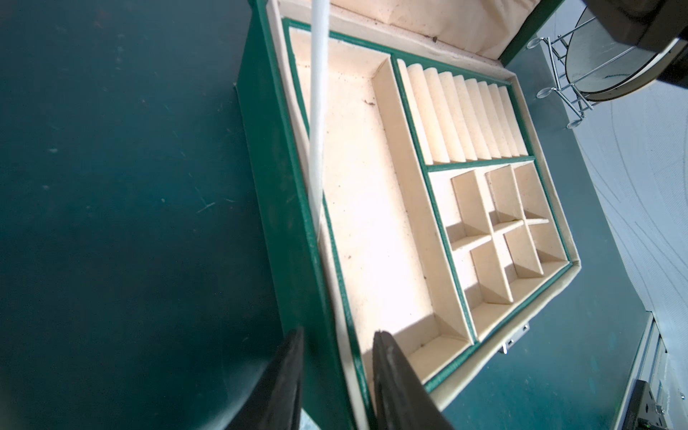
> How far is the spot at column 567, row 155 from me, looking through this camera? No need to be exact. Reply in plain English.
I'd say 17 inches.
> Is the gap between the camera and the spot at column 596, row 87 smaller than 12 inches? Reply YES or NO.
NO
> Which one is closer up, the spot at column 122, row 84 or the spot at column 448, row 22? Reply in plain English.
The spot at column 122, row 84 is nearer.
> Give me the direct distance from the spot at column 122, row 84 to the spot at column 92, row 263. No need to be exact. Reply in plain English.
The distance is about 3 inches.
> Range to the spot at column 341, row 206? No need to be exact. Reply in plain English.
5 inches.
> What's the depth to the spot at column 103, row 162? No need to be exact. Reply in plain English.
4 inches from the camera.
